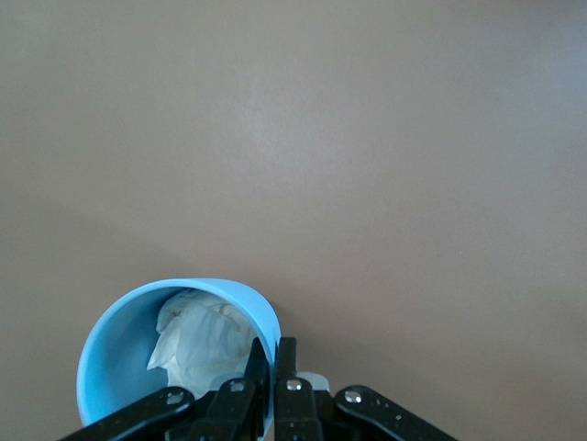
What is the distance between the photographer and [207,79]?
0.298 metres

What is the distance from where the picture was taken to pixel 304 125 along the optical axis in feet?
0.992

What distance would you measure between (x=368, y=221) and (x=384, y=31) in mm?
164

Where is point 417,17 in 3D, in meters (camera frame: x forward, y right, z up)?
(0.304, 0.105, 0.178)

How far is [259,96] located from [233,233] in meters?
0.118

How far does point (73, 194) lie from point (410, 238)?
289 mm

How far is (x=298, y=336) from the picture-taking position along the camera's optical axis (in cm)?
30.8

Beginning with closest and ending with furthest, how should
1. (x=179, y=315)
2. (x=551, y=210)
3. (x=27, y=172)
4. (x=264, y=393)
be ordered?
(x=264, y=393) < (x=179, y=315) < (x=27, y=172) < (x=551, y=210)

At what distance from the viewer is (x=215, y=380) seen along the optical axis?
0.564 feet

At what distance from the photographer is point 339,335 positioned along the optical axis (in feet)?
1.016

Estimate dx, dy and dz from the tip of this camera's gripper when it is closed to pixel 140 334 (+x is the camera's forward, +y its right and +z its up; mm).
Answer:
(3, -63, 10)

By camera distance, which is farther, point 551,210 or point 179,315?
point 551,210

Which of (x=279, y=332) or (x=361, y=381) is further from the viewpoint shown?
(x=361, y=381)

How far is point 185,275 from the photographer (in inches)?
11.90

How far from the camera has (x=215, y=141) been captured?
300mm

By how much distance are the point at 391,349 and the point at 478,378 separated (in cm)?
8.5

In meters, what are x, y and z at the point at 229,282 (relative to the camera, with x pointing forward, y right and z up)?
(0.236, -0.044, -0.038)

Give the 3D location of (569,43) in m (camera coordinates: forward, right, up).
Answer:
(0.310, 0.239, 0.159)

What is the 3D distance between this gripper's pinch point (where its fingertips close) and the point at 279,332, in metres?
0.052

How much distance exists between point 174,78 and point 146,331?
0.216 metres

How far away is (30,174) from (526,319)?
17.59 inches

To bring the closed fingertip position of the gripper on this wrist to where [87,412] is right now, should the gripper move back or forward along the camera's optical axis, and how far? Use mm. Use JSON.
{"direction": "back", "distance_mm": 33}

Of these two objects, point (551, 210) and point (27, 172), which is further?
point (551, 210)

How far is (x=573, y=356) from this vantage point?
0.320m

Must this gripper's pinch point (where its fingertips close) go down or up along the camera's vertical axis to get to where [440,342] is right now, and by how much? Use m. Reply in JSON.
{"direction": "down", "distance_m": 0.042}

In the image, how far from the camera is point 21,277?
0.972ft

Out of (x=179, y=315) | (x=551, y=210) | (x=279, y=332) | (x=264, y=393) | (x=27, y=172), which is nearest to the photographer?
(x=264, y=393)
